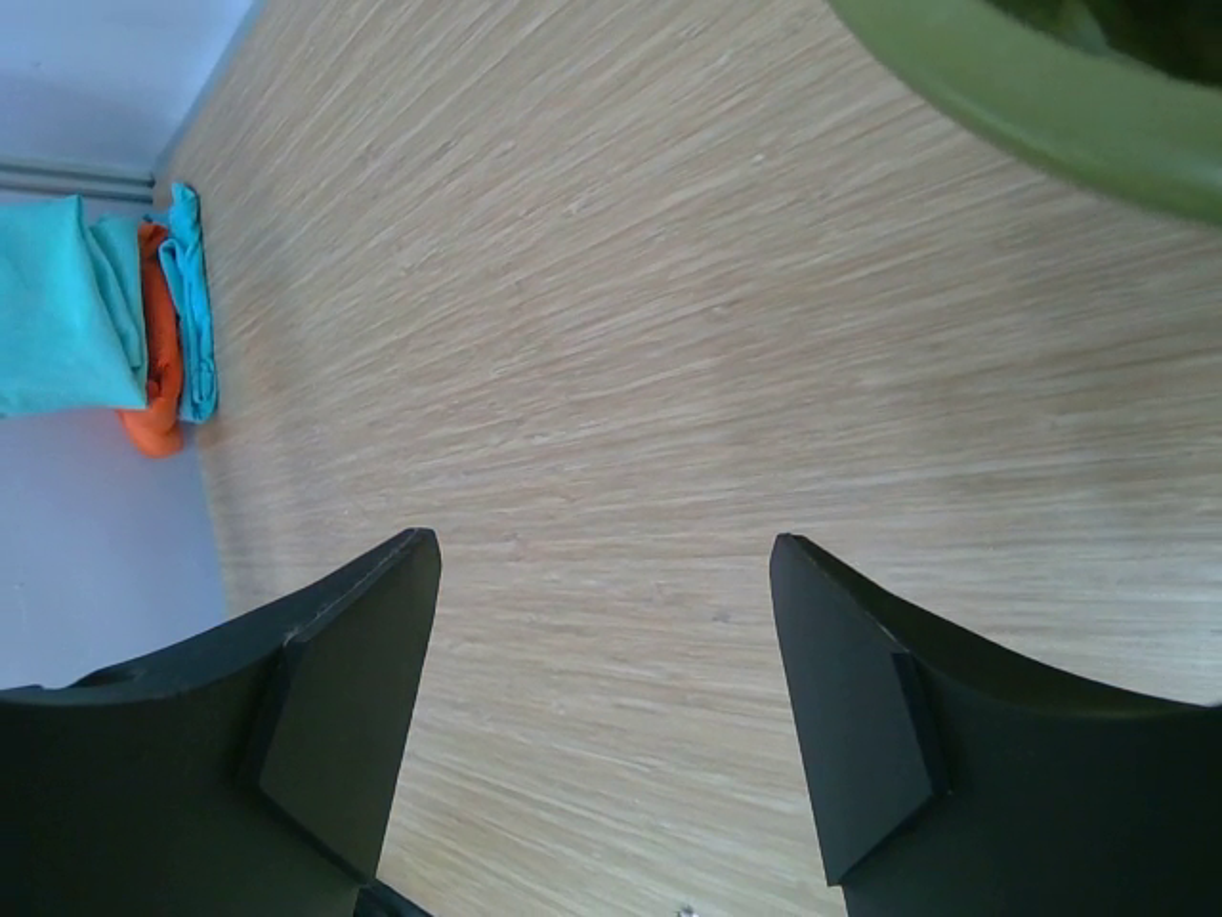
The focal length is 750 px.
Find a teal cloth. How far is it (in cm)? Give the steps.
Position in the image: (73, 348)
Edge pixels: (73, 197), (73, 407)
Size in pixels = 407 - 197 = 210 px
True size: about 19.4 cm
Distance from the camera = focal length * true size / size in pixels = 750 * 19.4 / 210 = 69.3 cm
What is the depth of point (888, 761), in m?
0.087
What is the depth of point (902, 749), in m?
0.083
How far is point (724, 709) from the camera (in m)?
0.322
